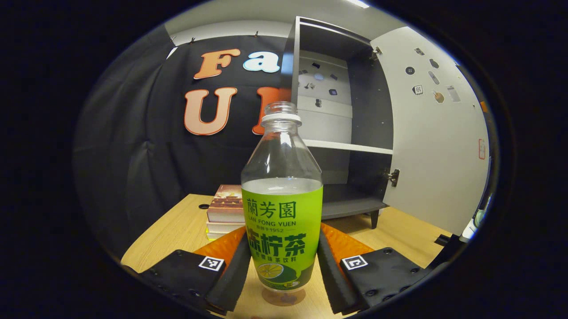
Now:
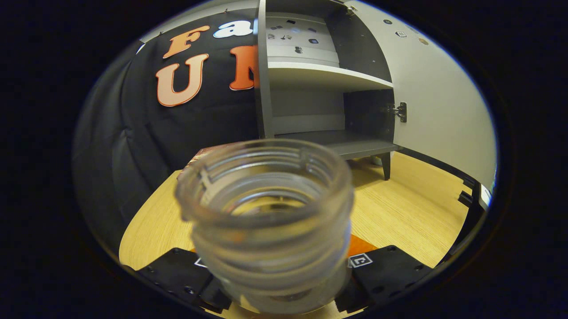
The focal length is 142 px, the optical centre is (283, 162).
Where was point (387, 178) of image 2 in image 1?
[373, 227]
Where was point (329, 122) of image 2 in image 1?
[334, 176]
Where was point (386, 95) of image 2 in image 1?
[385, 160]
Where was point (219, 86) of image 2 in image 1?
[243, 127]
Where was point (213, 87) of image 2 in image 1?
[237, 126]
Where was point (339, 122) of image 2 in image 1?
[343, 178]
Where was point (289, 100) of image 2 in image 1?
hidden
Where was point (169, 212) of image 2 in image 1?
[186, 233]
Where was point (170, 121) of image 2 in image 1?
[192, 147]
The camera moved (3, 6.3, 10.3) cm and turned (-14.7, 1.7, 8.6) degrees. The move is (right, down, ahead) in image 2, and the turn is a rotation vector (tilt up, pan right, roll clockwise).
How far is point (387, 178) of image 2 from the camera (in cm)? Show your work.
Match in image 1: (373, 227)
Lens distortion: too large to triangulate
Depth ≈ 37.0 cm
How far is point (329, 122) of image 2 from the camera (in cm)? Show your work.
Match in image 1: (334, 176)
Lens distortion: too large to triangulate
Depth ≈ 53.0 cm
